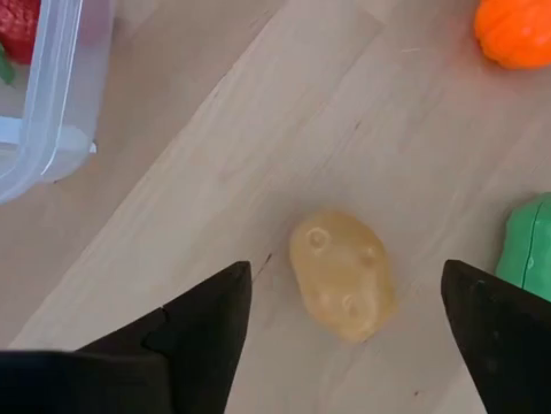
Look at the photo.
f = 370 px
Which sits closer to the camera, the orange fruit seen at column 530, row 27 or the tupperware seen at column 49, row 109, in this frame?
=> tupperware
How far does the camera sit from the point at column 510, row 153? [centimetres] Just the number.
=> 18.9
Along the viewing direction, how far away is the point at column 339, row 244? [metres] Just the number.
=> 0.156
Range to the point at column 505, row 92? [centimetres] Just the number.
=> 19.0
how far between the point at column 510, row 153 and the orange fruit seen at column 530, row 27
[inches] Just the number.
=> 2.4
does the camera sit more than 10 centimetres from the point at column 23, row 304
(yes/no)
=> yes
